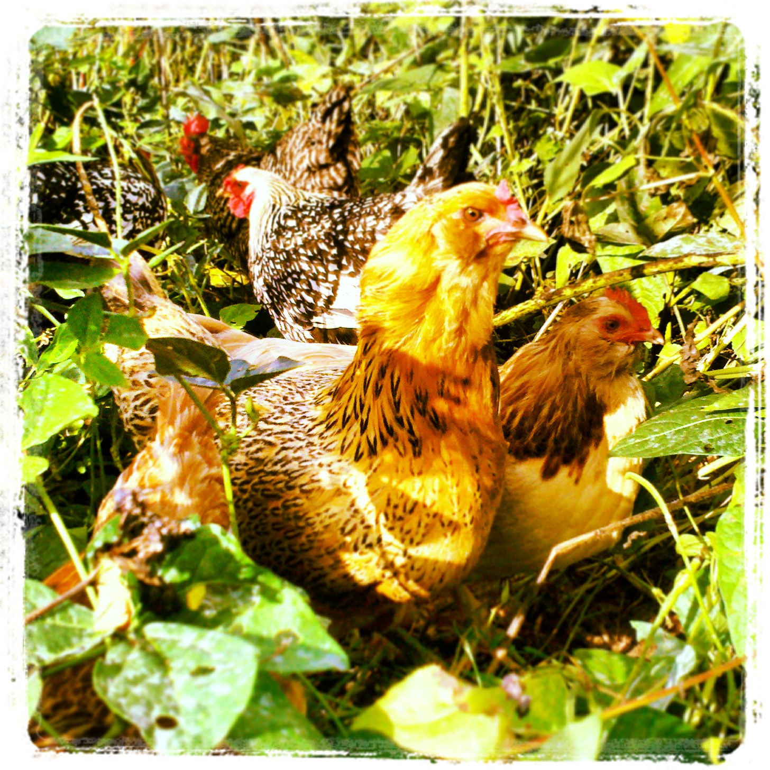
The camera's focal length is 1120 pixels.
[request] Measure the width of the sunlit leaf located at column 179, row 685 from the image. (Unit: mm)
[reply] 90
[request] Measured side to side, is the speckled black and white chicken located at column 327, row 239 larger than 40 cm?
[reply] no
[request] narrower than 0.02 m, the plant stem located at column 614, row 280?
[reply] yes
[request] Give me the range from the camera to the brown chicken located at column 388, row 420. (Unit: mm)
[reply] 778
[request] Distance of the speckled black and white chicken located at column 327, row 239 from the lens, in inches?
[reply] 46.7
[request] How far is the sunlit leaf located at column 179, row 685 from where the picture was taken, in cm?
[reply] 64.4
